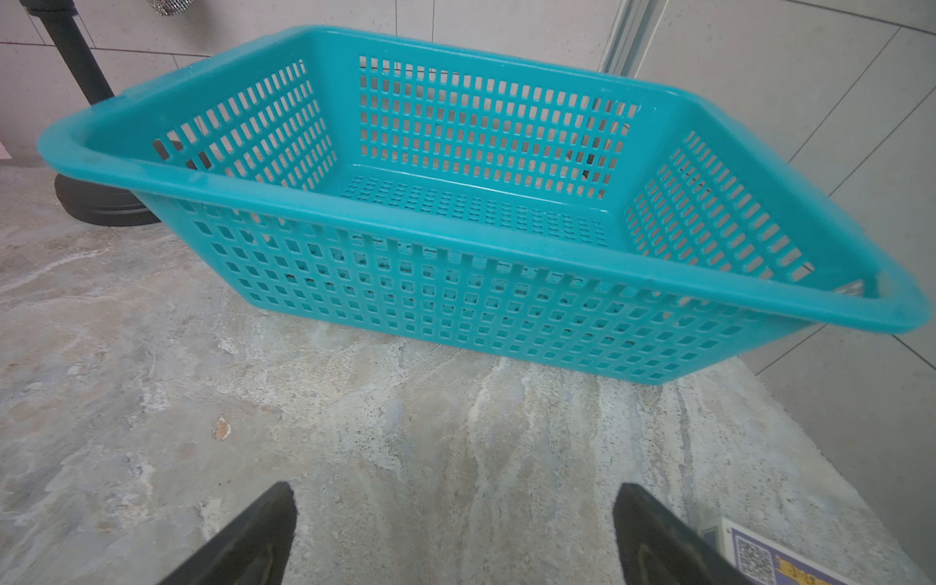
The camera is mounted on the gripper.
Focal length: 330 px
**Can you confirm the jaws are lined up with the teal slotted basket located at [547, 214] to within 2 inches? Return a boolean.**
false

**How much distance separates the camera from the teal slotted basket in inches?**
13.1

